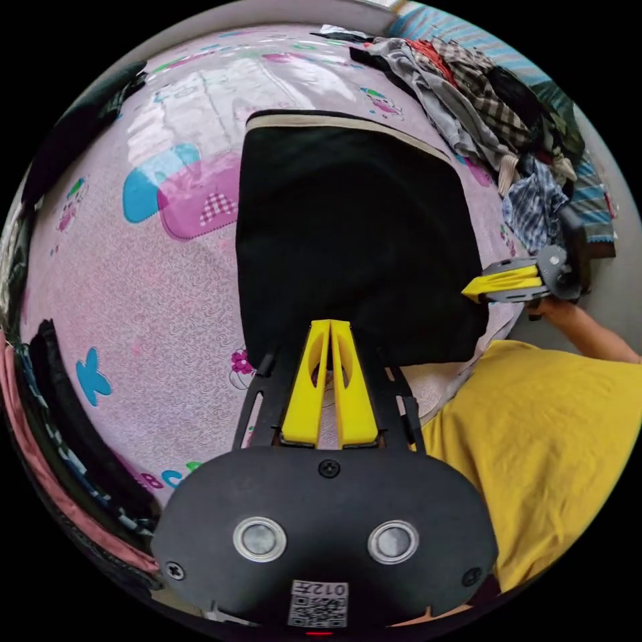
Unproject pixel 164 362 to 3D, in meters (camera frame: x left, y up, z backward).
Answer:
(0.200, -0.046, -0.186)

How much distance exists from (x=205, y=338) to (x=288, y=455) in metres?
0.200

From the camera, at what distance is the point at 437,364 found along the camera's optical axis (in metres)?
0.282

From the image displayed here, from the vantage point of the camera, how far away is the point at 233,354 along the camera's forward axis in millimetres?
211

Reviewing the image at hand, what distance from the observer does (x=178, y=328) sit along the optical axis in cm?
18.9

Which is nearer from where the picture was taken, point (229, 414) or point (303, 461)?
point (303, 461)

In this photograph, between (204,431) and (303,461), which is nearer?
(303,461)

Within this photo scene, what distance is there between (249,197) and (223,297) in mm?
117

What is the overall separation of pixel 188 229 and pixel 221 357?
16.8 centimetres

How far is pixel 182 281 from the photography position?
0.189 m

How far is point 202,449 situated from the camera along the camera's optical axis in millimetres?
197

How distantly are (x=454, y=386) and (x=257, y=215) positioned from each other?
43.3 cm

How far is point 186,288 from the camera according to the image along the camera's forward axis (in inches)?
7.50

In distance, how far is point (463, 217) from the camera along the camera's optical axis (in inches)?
9.13

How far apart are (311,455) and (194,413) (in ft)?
0.753

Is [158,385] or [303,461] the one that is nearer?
[303,461]

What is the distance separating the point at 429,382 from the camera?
279 mm

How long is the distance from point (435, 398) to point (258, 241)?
355mm

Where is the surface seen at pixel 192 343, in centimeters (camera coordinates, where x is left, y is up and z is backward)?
(15.7, -2.0, -19.5)

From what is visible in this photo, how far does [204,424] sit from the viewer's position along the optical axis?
0.199 meters

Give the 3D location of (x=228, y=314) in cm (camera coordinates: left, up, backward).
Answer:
(11.2, 1.4, -20.7)
